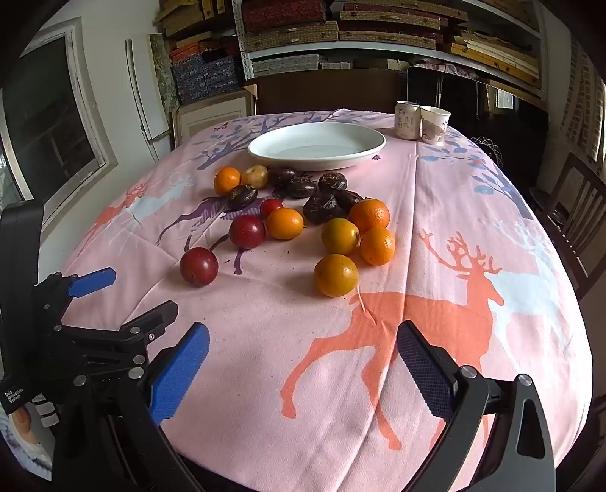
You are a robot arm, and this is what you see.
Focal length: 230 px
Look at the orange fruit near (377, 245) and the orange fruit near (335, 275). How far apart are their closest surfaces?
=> approximately 3 centimeters
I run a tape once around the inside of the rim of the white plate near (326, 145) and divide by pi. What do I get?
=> approximately 24 centimeters
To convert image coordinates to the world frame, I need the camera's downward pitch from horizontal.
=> approximately 41°
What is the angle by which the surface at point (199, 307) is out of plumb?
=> approximately 90°
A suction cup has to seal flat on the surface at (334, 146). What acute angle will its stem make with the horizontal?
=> approximately 86°
